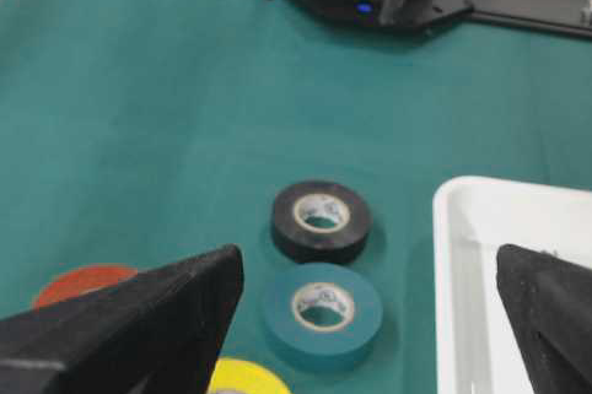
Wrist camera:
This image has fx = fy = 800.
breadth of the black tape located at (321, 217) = 6 cm
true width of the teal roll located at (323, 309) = 7 cm
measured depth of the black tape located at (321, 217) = 53 cm
